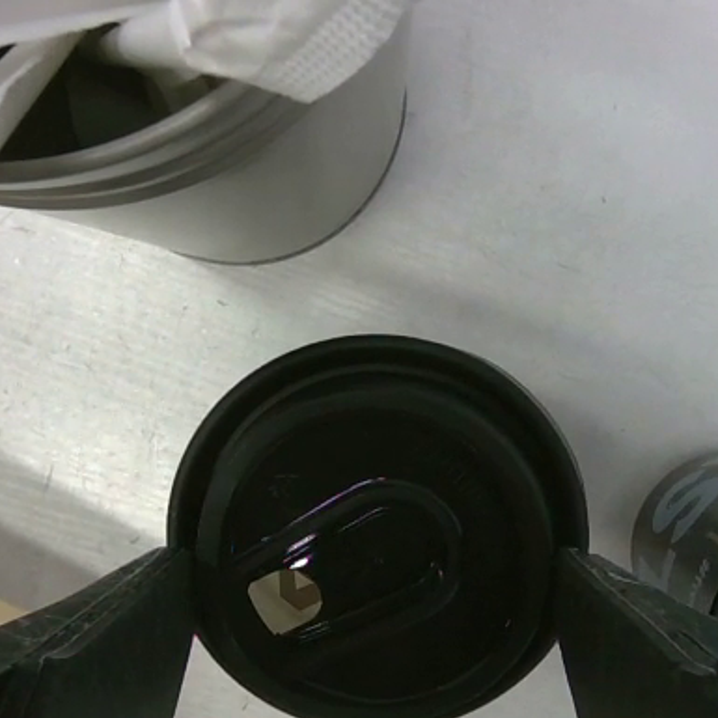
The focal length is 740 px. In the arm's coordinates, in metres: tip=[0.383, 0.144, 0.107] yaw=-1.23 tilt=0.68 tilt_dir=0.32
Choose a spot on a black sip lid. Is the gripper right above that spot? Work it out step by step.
Black sip lid: at (377, 495)
Spot straight below the gripper: (362, 537)
Error right in the image ≈ 0.003 m
Error up in the image ≈ 0.009 m
Image right, in the arm's axes = (cos(yaw), sin(yaw)) = (cos(-1.23), sin(-1.23)) = (0.334, -0.942)
Image up, in the arm's axes = (-sin(yaw), cos(yaw)) = (0.942, 0.334)
Move = error right × image right + error up × image up = 0.003 × (0.334, -0.942) + 0.009 × (0.942, 0.334) = (0.009, 0.000) m
Target = tip + move = (0.383, 0.144) + (0.009, 0.000) = (0.392, 0.144) m
Distance to move = √(0.009² + 0.000²) = 0.009 m
Lined up (within 0.02 m)? 0.009 < 0.02, so yes
